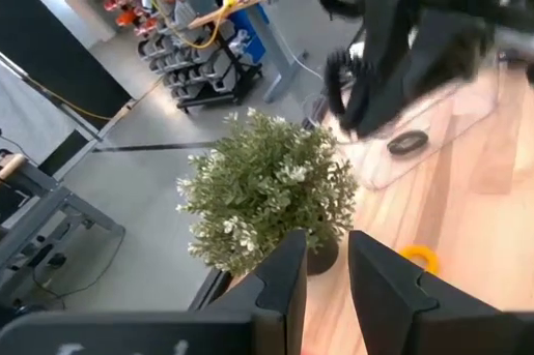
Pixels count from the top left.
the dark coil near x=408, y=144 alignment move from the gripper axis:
16 centimeters to the right, then 6 centimeters down.
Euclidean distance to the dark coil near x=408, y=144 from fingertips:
44 centimeters.
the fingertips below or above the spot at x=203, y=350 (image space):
Above.
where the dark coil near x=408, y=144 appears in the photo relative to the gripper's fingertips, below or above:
Above.
